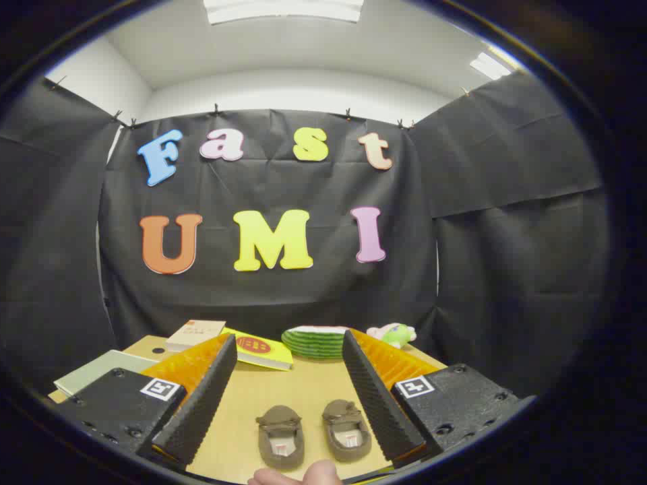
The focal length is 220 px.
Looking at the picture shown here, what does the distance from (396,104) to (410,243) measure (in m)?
1.085

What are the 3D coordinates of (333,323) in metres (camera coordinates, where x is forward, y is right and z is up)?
(0.956, 0.055, -0.426)

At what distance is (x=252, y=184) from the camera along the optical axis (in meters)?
0.922

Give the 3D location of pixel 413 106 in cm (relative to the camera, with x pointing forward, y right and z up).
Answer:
(119.0, 69.4, 111.0)

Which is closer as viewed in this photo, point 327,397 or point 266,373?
point 327,397

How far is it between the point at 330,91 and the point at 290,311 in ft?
4.746

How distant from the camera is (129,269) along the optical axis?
0.736 meters

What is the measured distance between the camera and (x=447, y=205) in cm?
98.2

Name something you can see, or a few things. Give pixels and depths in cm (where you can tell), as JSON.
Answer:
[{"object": "white book", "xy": [195, 334], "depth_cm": 55.7}, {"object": "wooden table", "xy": [281, 391], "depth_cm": 43.9}, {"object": "yellow book", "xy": [257, 350], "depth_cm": 58.2}, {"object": "grey-green book", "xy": [103, 370]}, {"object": "green striped plush", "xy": [315, 341], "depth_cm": 65.9}]

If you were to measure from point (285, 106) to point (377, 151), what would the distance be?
1.905 ft

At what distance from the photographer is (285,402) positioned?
0.390 metres

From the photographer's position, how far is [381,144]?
107.7 centimetres

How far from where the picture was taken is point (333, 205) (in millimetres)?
992

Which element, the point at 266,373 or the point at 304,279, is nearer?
the point at 266,373

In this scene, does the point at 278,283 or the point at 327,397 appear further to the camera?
the point at 278,283

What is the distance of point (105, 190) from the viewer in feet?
2.267

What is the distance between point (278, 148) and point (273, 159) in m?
0.074

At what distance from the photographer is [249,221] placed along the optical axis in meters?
0.909
